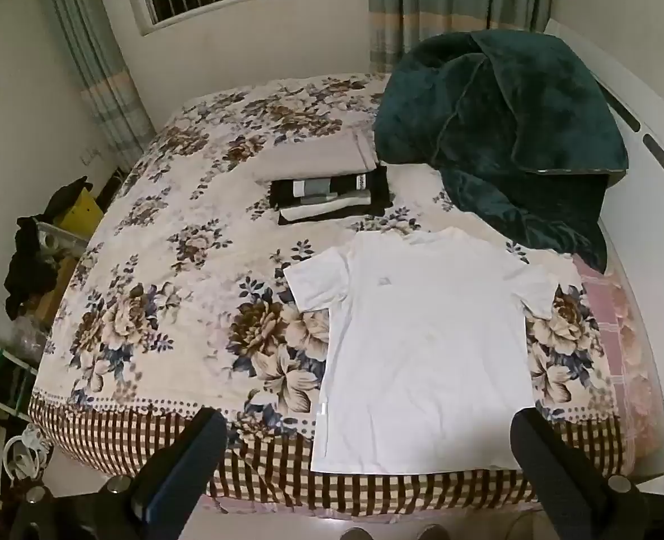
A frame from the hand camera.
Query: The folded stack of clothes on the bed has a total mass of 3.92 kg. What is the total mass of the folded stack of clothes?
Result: The folded stack of clothes has a total mass of 3.92 kg.
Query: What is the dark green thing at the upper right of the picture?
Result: It is a bunched-up plush blanket.
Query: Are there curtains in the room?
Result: Yes, there are curtains in the room.
Query: Determine whether pixel <330, 367> is positioned at a distance of less than 100 cm from the camera.
Result: yes
Query: need distance the white T-shirt at <424, 343> to the floral bed at <150, 286>
Roughly is fine.
Result: approx 73 cm
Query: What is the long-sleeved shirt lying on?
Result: The shirt is short-sleeved; it's lying on a bed.
